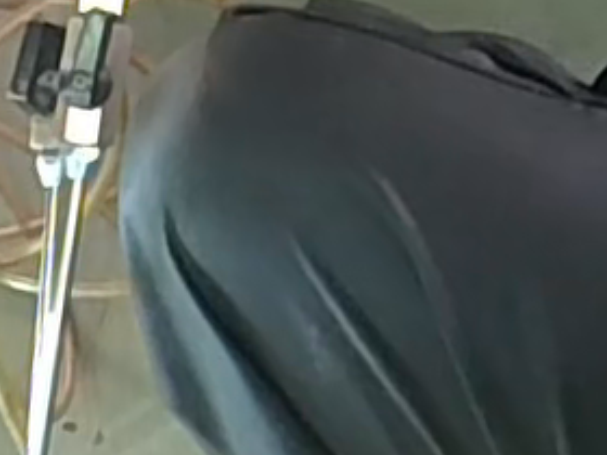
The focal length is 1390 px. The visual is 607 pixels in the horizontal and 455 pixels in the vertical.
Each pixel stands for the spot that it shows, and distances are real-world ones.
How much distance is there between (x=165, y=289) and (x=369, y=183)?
9.2cm

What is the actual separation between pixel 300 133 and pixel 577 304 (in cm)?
11.3

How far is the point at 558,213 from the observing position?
0.50 metres

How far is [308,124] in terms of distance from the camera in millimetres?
490

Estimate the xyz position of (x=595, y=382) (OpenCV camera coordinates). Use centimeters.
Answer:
(10.2, 5.4, 49.1)

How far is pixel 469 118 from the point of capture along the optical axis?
508 mm

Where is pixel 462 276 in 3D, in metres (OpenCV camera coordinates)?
(0.055, 0.017, 0.484)

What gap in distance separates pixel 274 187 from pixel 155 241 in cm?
5.7

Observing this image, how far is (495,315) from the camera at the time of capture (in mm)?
485

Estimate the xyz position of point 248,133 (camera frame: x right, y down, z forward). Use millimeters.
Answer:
(-19, -33, 488)

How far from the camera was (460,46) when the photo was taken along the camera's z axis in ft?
1.72

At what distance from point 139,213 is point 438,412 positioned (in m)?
0.13

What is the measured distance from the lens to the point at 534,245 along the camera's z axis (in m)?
0.49

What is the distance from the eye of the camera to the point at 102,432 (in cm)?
95.6

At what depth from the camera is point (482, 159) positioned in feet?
1.64

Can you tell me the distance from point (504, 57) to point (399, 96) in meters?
0.05

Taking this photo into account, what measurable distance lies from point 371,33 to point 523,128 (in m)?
0.07

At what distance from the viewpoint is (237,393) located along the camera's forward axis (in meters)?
0.51
